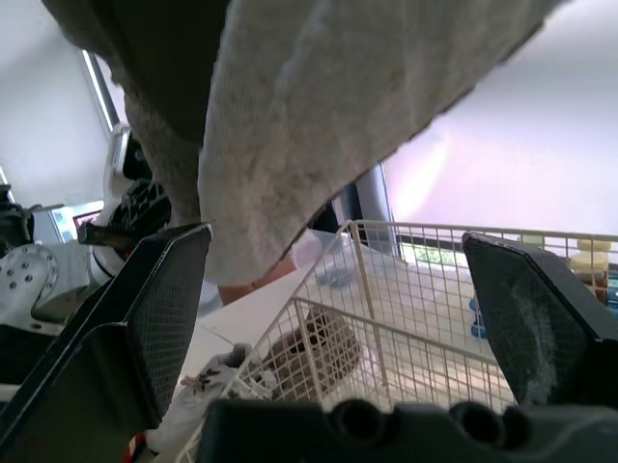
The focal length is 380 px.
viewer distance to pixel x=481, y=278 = 96 millimetres
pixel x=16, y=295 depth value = 269 millimetres
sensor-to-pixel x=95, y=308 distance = 62 millimetres
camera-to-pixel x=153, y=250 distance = 77 millimetres
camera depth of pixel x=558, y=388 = 64 millimetres
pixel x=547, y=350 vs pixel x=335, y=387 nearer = pixel x=547, y=350
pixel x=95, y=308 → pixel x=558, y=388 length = 80 millimetres
